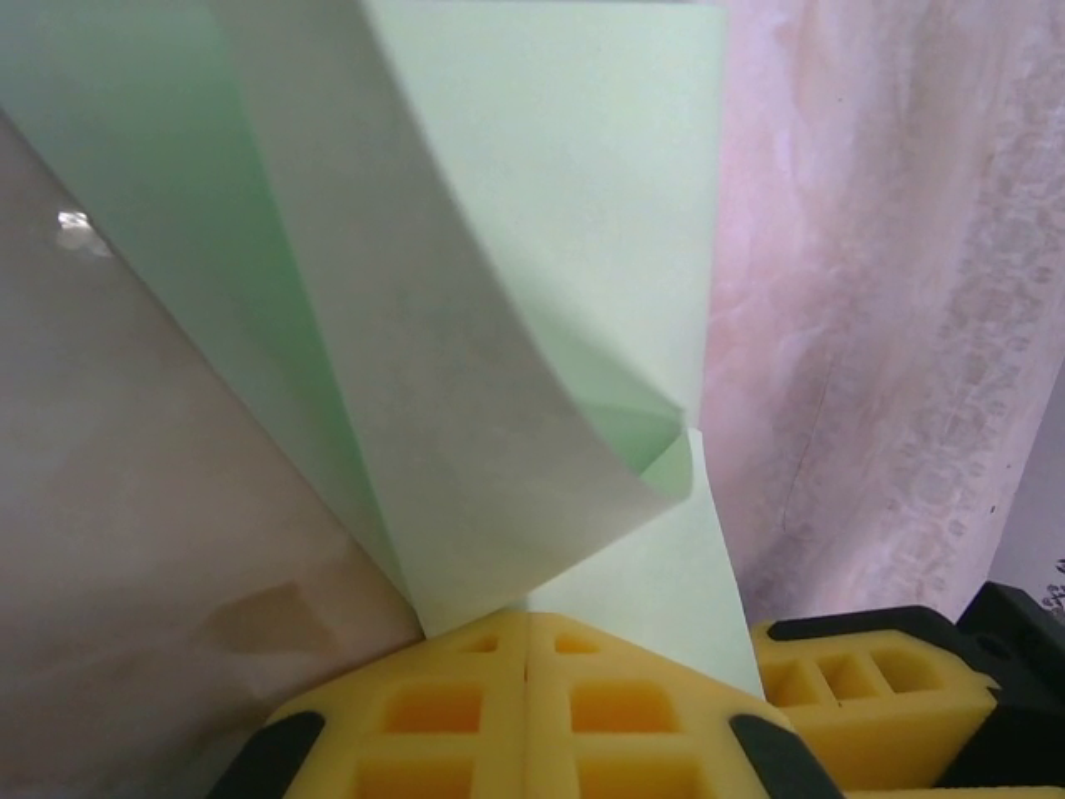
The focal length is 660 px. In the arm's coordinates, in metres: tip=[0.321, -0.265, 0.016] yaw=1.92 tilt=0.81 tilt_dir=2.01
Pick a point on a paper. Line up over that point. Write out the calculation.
Paper: pixel (500, 333)
Going straight down, the gripper lands at: (519, 638)
Gap right in the image ≈ -0.011 m
Gap up in the image ≈ 0.050 m
Image right, in the arm's axes = (cos(yaw), sin(yaw)) = (cos(1.92), sin(1.92)) = (-0.342, 0.940)
Image up, in the arm's axes = (-sin(yaw), cos(yaw)) = (-0.940, -0.342)
Move = gap right · image right + gap up · image up = -0.011 · (-0.342, 0.940) + 0.050 · (-0.940, -0.342) = (-0.043, -0.027) m
Goal = tip + move = (0.321, -0.265) + (-0.043, -0.027) = (0.278, -0.292) m
Length of the move = √((-0.043)² + (-0.027)²) = 0.051 m
Lined up already (within 0.02 m)? 0.051 ≥ 0.02, so no
